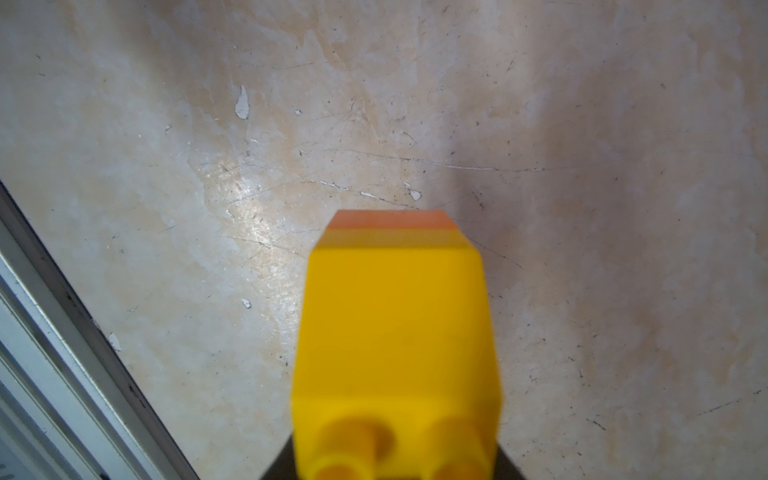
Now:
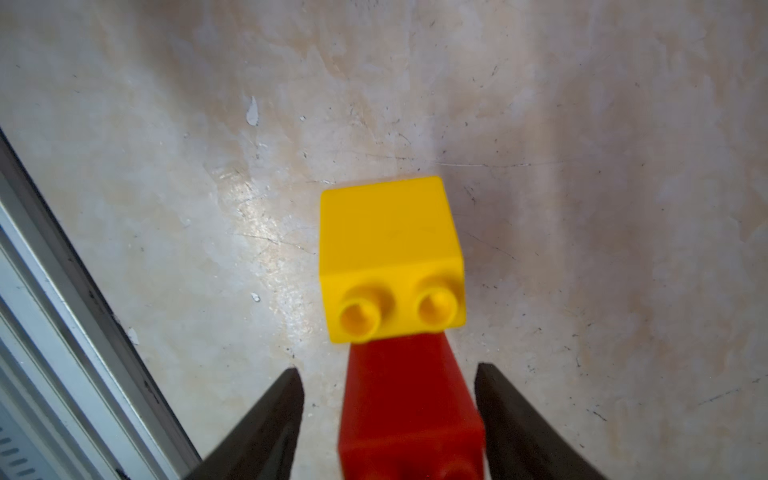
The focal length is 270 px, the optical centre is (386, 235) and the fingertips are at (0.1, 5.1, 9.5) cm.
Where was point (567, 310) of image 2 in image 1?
[573, 321]
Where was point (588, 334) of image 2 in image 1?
[593, 345]
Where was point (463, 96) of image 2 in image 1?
[475, 92]
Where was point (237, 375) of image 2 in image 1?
[226, 382]
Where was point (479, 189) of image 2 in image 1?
[488, 194]
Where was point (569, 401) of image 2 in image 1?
[569, 410]
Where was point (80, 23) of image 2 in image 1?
out of view
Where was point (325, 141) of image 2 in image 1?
[322, 138]
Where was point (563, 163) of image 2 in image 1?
[579, 168]
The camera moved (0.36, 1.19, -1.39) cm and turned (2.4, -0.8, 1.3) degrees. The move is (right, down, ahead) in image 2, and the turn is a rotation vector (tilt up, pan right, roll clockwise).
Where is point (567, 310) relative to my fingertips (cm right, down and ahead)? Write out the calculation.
In image 1: (573, 321)
Lens distortion: small
With the camera's turn undone = (573, 321) rotated by (-2.4, 0.8, -1.3) degrees = (583, 330)
Parallax in y = 330 - 310 = 20 px
Pixels from centre = 330 - 235 = 95 px
Depth = (focal length * move down - pixels from centre * move ahead) / parallax = (270 * 1.19 - 95 * (-1.39)) / 20 = (321.3 - (-132.05)) / 20 = 453.35 / 20 = 22.7 cm
Right of the camera ~ 15.3 cm
Down from the camera ~ 5.8 cm
From the fingertips = (right, down, depth) - fingertips = (15.3, 5.8, 22.7) - (0.1, 5.1, 9.5) = (15.2, 0.7, 13.2) cm
Between the fingers? no
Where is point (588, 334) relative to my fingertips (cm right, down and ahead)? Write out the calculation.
In image 1: (593, 345)
Lens distortion: small
With the camera's turn undone = (593, 345) rotated by (-2.4, 0.8, -1.3) degrees = (606, 355)
Parallax in y = 355 - 334 = 21 px
Pixels from centre = 355 - 235 = 120 px
Depth = (focal length * move down - pixels from centre * move ahead) / parallax = (270 * 1.19 - 120 * (-1.39)) / 21 = (321.3 - (-166.8)) / 21 = 488.1 / 21 = 23.2 cm
Right of the camera ~ 17.4 cm
Down from the camera ~ 7.9 cm
From the fingertips = (right, down, depth) - fingertips = (17.4, 7.9, 23.2) - (0.1, 5.1, 9.5) = (17.3, 2.8, 13.7) cm
Between the fingers? no
